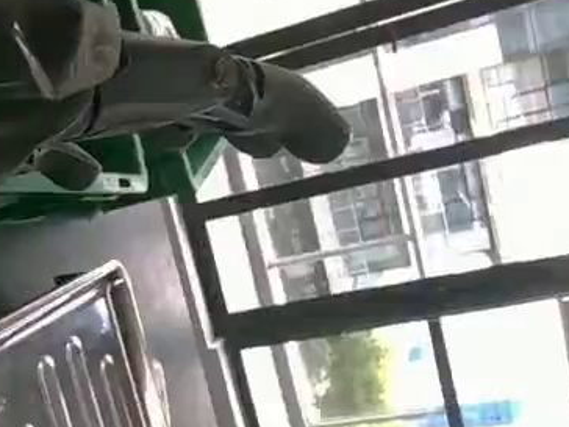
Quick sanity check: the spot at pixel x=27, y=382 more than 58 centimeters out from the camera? No
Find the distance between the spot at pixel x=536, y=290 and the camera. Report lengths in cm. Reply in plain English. It's roughly 286 centimeters from the lens.
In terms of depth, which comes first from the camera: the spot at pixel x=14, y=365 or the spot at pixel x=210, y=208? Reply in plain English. That's the spot at pixel x=14, y=365.
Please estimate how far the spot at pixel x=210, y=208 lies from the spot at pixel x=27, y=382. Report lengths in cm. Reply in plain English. Roughly 296 centimeters in a straight line.
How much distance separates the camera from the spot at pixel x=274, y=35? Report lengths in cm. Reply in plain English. It's 308 centimeters away.
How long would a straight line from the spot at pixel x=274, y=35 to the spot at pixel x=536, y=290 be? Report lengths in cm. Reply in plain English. It comes to 155 centimeters.
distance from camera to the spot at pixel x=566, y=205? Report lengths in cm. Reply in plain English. 279 centimeters from the camera.
